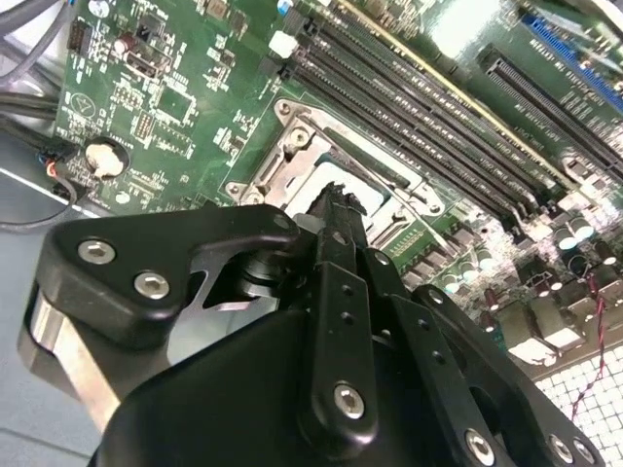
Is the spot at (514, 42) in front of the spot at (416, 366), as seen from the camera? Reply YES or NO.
NO
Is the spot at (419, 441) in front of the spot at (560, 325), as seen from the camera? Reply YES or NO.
YES
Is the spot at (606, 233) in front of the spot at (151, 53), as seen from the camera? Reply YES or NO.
NO
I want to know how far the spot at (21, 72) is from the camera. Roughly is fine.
136 mm
